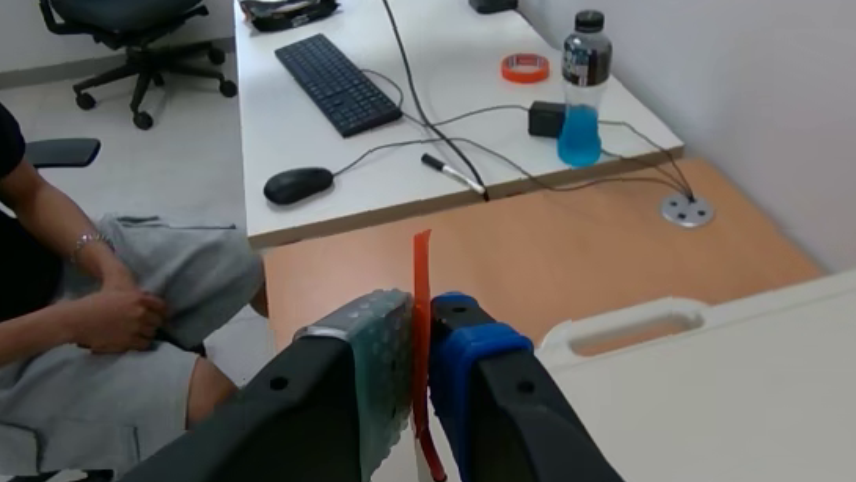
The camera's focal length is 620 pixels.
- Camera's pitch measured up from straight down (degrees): 49
